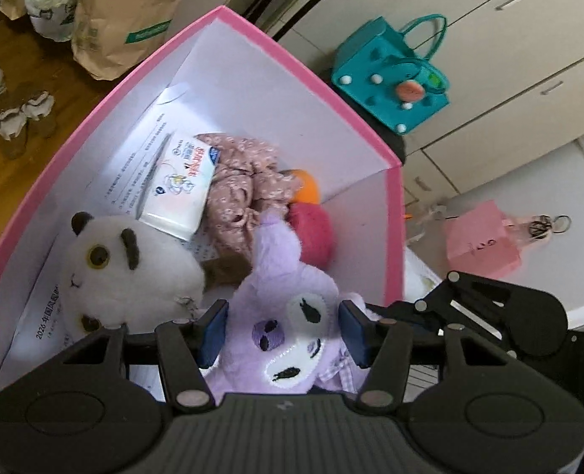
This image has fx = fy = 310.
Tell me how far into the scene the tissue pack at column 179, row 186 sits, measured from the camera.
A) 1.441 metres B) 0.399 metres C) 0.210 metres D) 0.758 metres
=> C) 0.210 metres
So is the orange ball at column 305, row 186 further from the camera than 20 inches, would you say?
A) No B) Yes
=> A) No
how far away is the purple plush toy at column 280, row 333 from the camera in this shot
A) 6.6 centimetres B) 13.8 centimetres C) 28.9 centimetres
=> B) 13.8 centimetres
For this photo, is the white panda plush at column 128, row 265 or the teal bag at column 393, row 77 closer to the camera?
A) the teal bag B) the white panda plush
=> B) the white panda plush
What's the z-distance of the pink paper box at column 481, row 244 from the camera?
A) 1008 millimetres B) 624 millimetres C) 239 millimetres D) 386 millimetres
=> A) 1008 millimetres
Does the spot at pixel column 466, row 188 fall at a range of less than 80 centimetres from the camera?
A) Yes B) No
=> B) No
